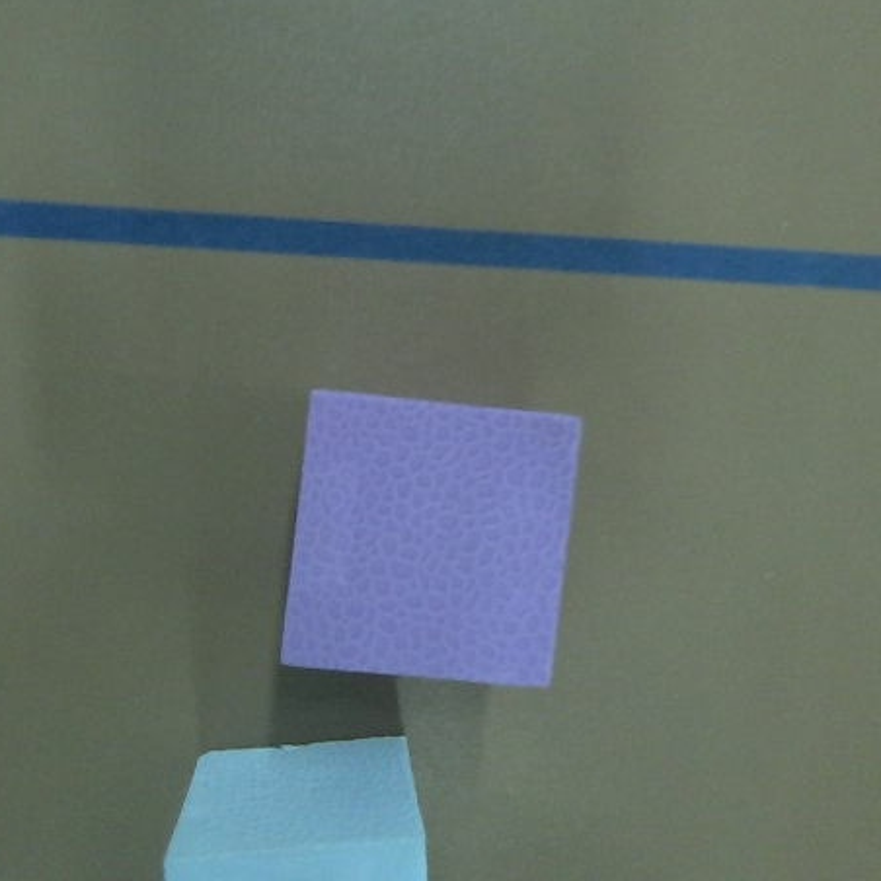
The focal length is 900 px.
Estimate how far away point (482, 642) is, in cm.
20.0
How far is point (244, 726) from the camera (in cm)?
26.0
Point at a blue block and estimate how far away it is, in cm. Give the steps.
Location: (326, 811)
Edge pixels: (184, 808), (418, 808)
Size in the image = 418 − 184 = 234 px
Physical size ≈ 5.7 cm
Distance from the camera = focal length × physical size / size in the image = 900 × 5.7 / 234 = 21.9 cm
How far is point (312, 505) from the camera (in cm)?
19.8
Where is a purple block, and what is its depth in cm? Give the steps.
Location: (435, 505)
Edge pixels: (417, 676), (445, 404)
Size in the image = √((445 − 417)² + (676 − 404)²) = 273 px
Physical size ≈ 6.1 cm
Distance from the camera = focal length × physical size / size in the image = 900 × 6.1 / 273 = 20.1 cm
